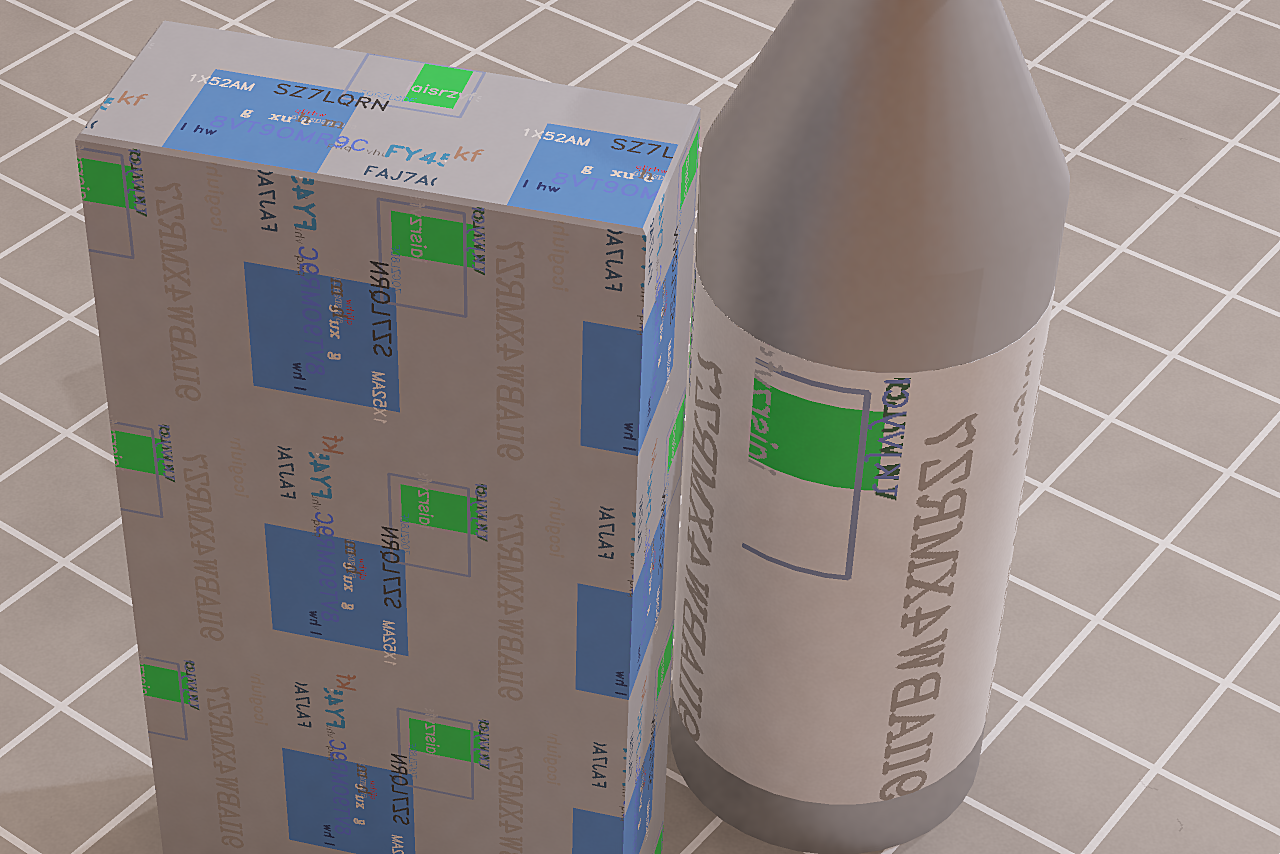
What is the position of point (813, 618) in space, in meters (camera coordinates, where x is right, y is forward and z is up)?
(0.032, 0.507, -0.036)

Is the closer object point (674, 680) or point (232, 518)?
point (232, 518)

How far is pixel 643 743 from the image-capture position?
49.5cm

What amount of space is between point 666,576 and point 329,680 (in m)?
0.063

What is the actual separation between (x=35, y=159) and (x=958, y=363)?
34.3cm

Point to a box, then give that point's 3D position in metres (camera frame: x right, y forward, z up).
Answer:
[394, 443], at (-0.040, 0.445, -0.003)

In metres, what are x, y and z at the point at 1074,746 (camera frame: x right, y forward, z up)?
(0.092, 0.573, -0.067)

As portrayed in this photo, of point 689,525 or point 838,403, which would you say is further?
point 689,525

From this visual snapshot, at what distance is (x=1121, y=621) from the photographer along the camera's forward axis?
1.978 ft

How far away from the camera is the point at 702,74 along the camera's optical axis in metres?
0.771

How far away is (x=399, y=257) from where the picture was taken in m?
0.420

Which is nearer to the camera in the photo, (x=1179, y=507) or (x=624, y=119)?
(x=624, y=119)

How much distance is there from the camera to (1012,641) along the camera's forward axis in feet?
1.958

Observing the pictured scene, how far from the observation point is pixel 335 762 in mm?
498

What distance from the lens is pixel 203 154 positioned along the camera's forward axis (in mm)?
418

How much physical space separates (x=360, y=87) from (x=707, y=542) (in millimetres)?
125

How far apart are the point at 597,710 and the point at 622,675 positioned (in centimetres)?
1.1

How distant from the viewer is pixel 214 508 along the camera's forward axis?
0.465m
